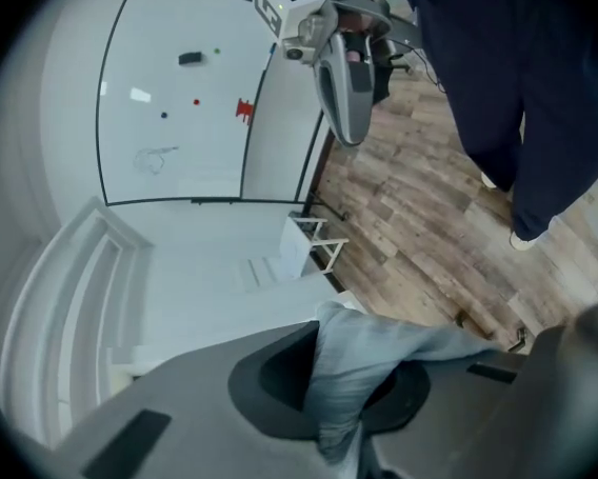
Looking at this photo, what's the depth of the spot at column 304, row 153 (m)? about 1.292 m
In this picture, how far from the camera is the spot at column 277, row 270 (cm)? about 136.9 cm
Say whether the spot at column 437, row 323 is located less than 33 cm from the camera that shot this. no
